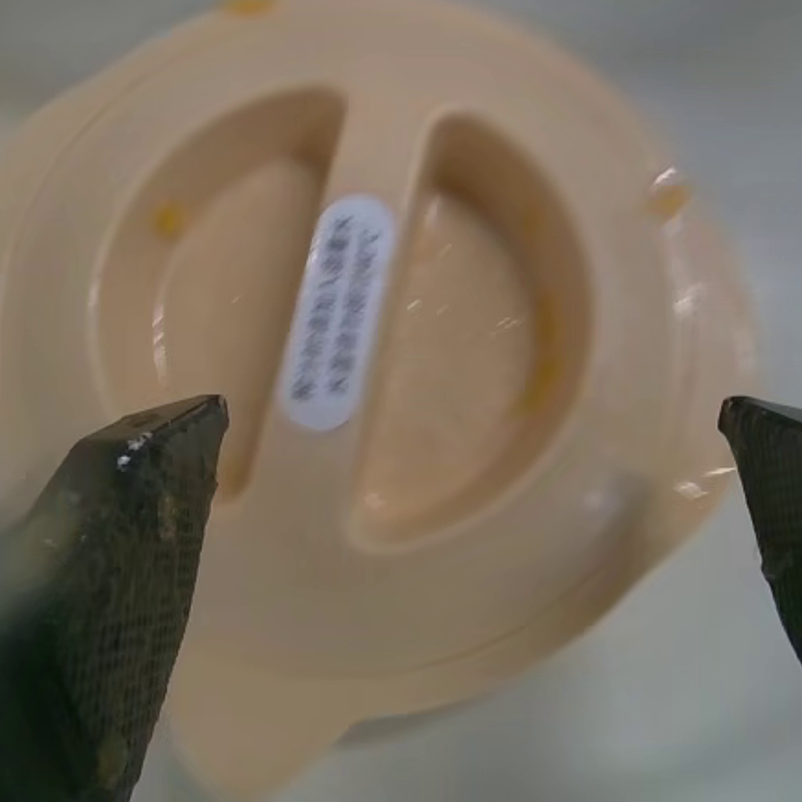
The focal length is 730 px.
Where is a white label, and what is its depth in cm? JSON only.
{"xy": [336, 311], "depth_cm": 11.3}
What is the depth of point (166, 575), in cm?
7.6
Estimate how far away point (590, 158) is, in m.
0.12
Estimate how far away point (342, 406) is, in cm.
10.9
